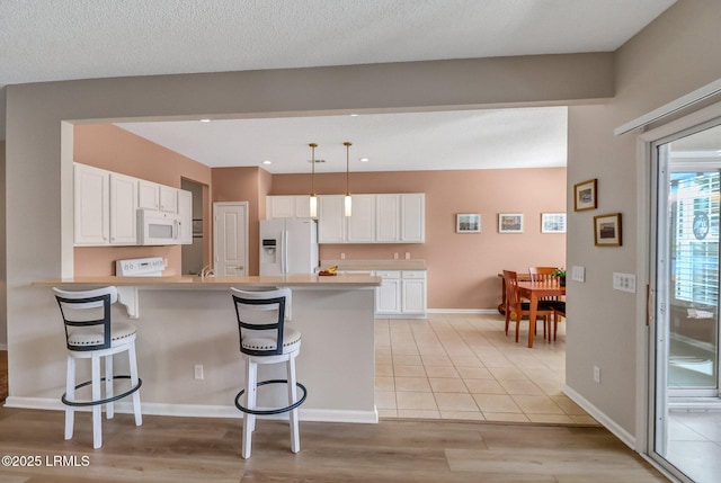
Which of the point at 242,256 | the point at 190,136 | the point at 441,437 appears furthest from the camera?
the point at 242,256

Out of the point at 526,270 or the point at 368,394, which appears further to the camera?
the point at 526,270

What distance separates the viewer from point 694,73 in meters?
1.64

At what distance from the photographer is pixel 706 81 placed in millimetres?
1573

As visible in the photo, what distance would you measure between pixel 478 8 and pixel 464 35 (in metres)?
0.24

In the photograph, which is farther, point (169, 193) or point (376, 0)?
point (169, 193)

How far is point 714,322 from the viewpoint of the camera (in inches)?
99.2

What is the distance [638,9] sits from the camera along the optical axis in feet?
5.86

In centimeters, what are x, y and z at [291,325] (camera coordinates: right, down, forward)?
(-54, 65, 243)

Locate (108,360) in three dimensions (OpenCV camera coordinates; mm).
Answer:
(-1845, 875, 2299)

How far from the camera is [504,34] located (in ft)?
6.52

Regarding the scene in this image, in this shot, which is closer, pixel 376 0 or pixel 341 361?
pixel 376 0

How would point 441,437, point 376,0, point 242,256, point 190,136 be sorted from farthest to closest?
1. point 242,256
2. point 190,136
3. point 441,437
4. point 376,0

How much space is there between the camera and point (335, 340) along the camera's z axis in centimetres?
240

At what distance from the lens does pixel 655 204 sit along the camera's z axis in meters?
1.93

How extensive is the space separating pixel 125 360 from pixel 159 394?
0.39 metres

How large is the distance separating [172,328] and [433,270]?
442cm

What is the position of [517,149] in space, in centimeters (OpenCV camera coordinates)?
(224, -132, 448)

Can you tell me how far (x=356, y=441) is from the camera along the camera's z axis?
84.5 inches

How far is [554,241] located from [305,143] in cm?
471

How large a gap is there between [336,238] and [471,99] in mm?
3833

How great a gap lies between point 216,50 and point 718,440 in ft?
14.1

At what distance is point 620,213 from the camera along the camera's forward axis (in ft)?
7.10
